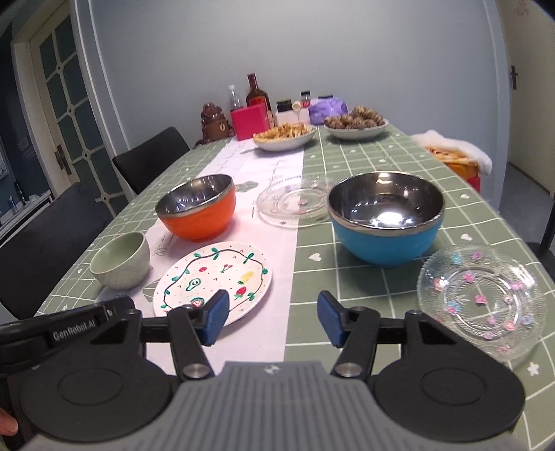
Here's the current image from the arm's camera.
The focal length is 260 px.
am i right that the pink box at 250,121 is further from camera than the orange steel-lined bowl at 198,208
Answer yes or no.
Yes.
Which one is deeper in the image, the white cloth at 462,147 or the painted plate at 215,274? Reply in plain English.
Depth comparison of the painted plate at 215,274 and the white cloth at 462,147: the farther is the white cloth.
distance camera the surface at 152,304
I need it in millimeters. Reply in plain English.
The surface at 152,304 has a depth from the camera of 292 millimeters.
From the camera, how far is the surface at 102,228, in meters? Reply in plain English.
The depth of the surface at 102,228 is 0.636 meters.
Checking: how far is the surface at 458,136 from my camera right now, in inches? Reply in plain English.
The camera is separated from the surface at 458,136 by 39.8 inches.
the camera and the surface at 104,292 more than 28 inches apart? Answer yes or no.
No.
